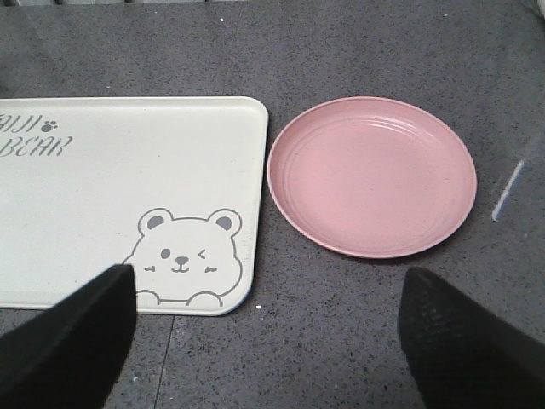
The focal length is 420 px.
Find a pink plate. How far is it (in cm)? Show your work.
Pixel: (370, 175)
Edge pixels: (268, 177), (475, 177)
Size in pixels = 475 - 268 = 207 px
True size ≈ 19.6 cm
Distance from the camera = focal length × true size / size in pixels = 420 × 19.6 / 207 = 39.8 cm
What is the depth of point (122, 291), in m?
0.106
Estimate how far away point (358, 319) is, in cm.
35.8
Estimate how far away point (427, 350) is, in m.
0.104
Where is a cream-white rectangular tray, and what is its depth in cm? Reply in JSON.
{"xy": [146, 183], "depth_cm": 45.6}
